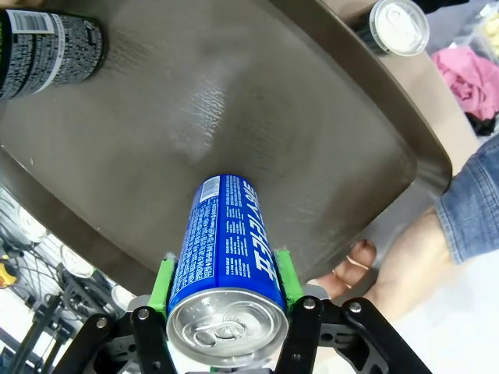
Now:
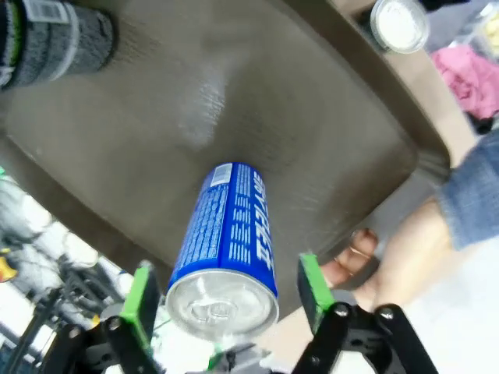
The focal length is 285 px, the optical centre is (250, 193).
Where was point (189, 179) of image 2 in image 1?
[181, 190]
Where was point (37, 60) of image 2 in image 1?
[20, 72]
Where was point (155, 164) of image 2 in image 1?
[147, 175]
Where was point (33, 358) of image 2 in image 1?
[33, 364]
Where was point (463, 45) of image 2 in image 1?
[463, 46]
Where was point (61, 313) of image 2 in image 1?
[60, 320]
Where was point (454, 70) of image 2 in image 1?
[455, 71]
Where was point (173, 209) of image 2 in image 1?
[166, 221]
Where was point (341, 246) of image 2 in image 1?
[339, 258]
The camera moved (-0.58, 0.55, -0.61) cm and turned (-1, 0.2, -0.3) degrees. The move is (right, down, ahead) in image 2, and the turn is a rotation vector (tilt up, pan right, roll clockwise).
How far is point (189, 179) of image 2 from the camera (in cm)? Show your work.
In image 1: (181, 190)
Lens distortion: small
Corrected for the turn = (181, 190) rotated by (1, -0.2, 0.3) degrees = (180, 185)
Disparity in x = 180 − 189 = -9 px, too small to triangulate
Estimated depth ≈ 24.2 cm
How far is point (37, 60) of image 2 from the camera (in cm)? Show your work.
In image 1: (20, 72)
Lens distortion: too large to triangulate
Estimated depth ≈ 10.3 cm
